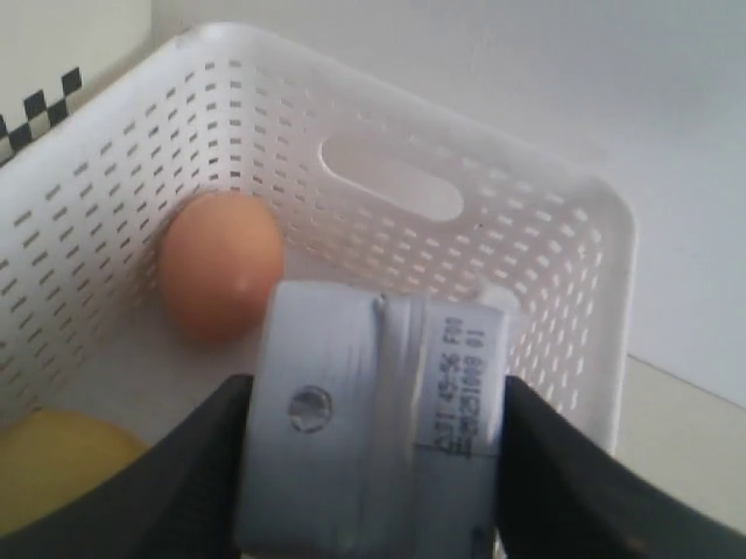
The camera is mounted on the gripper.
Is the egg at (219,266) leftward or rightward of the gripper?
left
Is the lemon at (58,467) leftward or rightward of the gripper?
left
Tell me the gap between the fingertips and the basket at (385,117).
0.100 m
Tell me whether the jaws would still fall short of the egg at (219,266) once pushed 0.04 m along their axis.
yes
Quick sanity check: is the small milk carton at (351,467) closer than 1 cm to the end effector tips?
no
